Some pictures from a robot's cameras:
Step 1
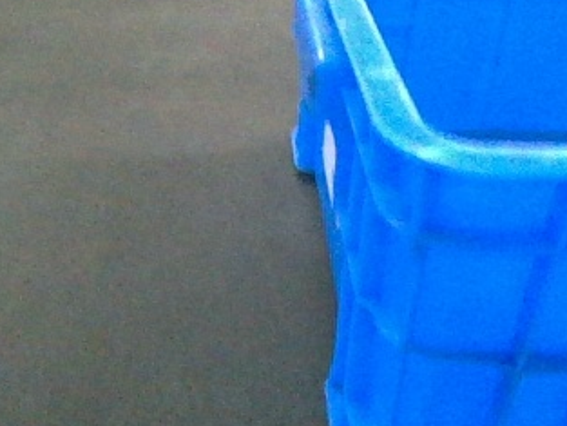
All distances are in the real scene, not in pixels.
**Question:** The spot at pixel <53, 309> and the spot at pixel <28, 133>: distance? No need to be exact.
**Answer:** I'd say 215 millimetres.

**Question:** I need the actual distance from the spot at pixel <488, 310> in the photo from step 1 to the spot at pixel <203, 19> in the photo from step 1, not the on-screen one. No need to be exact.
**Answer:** That's roughly 636 millimetres.

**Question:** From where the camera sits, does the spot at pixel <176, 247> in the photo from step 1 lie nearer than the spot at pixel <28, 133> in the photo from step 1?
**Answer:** Yes

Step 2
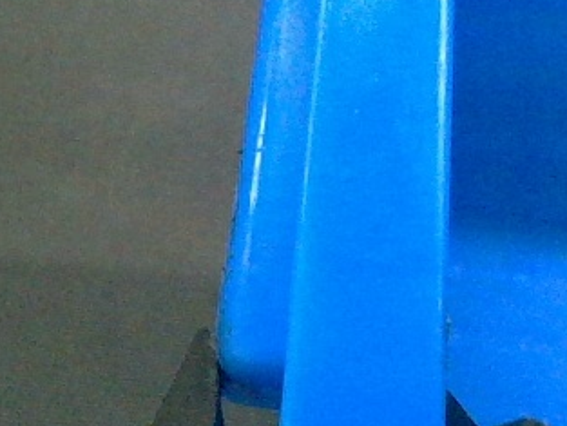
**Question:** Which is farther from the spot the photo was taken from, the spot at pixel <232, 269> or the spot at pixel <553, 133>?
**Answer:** That would be the spot at pixel <553, 133>.

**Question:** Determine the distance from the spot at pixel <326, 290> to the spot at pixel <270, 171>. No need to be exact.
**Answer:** Approximately 14 millimetres.

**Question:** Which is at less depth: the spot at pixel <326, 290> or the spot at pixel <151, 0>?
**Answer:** The spot at pixel <326, 290> sits closer.

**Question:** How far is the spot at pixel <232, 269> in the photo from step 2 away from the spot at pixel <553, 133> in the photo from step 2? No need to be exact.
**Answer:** I'd say 208 millimetres.

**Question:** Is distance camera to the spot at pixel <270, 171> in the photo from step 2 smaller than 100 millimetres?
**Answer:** Yes

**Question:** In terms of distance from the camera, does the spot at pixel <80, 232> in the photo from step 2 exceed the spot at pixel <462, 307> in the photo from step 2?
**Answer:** Yes

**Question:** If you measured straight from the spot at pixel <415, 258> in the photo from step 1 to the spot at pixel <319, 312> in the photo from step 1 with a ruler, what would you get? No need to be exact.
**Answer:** My estimate is 181 millimetres.

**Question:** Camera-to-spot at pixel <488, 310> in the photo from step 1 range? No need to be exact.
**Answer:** Estimated at 230 millimetres.

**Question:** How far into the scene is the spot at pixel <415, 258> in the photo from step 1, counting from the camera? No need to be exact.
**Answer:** The camera is 220 millimetres from the spot at pixel <415, 258> in the photo from step 1.

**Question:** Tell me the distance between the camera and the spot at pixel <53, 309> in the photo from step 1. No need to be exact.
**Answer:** Somewhere near 384 millimetres.

